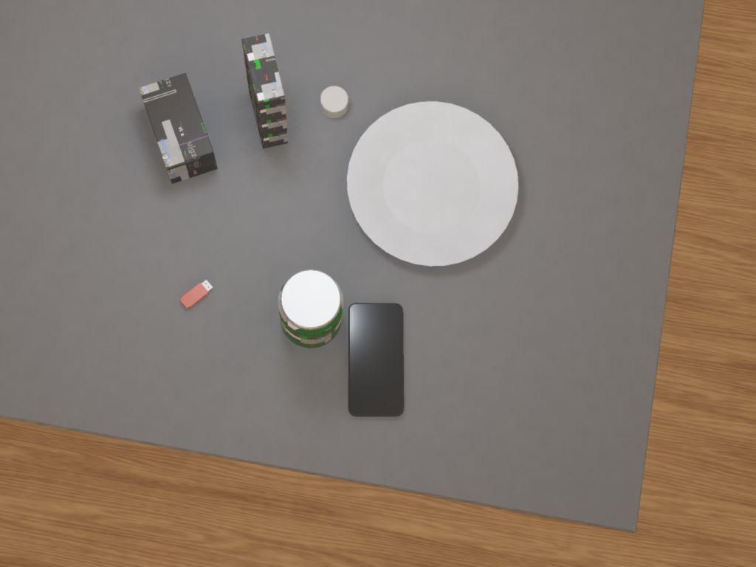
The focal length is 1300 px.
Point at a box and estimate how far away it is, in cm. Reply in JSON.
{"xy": [179, 128], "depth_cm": 179.6}
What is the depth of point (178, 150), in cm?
178.8
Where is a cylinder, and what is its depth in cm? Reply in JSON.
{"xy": [334, 102], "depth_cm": 186.8}
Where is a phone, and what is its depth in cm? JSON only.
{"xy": [376, 359], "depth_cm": 180.7}
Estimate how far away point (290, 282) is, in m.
1.697
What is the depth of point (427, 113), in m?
1.881
